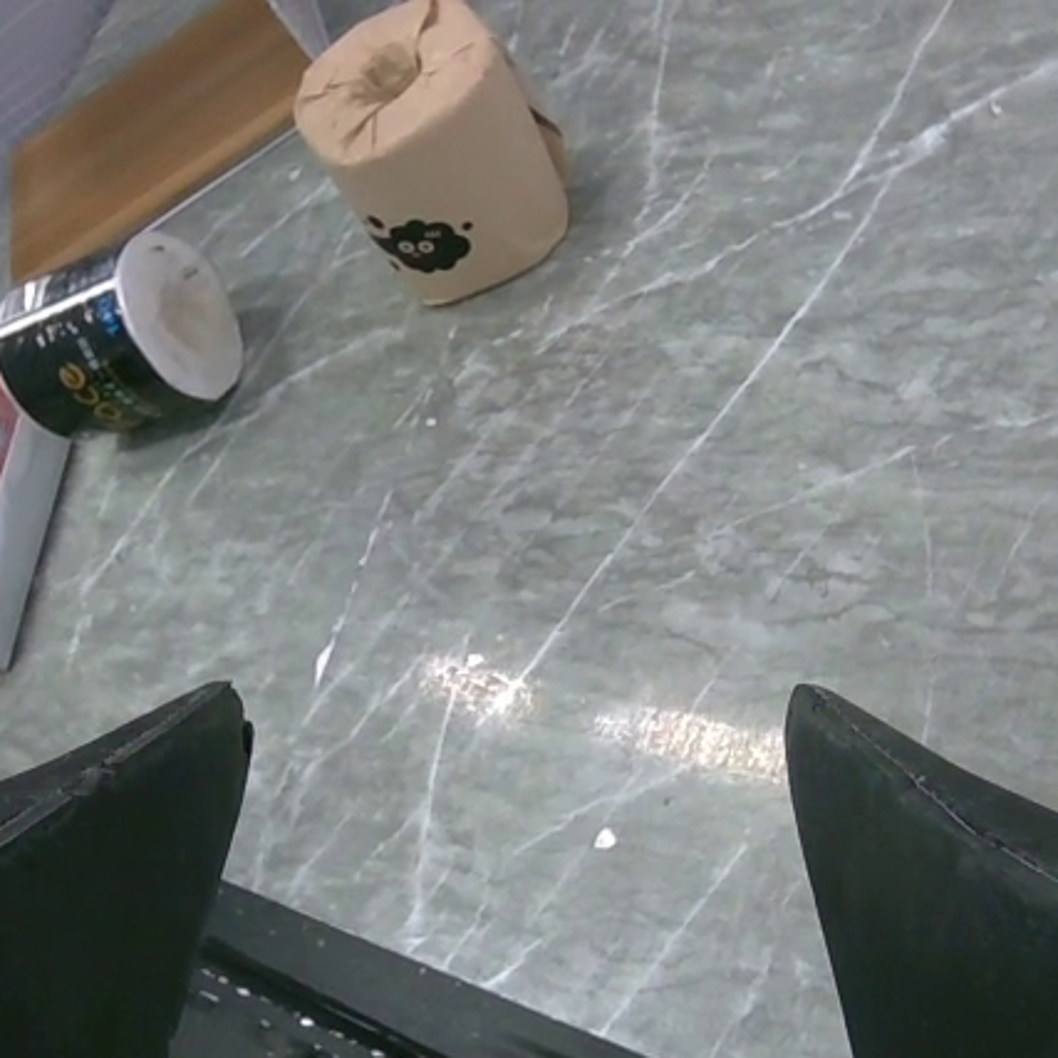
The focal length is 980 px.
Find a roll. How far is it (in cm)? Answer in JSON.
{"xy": [437, 142], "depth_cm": 45.2}
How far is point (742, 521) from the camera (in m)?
0.430
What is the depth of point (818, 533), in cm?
41.4
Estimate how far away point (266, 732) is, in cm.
49.2
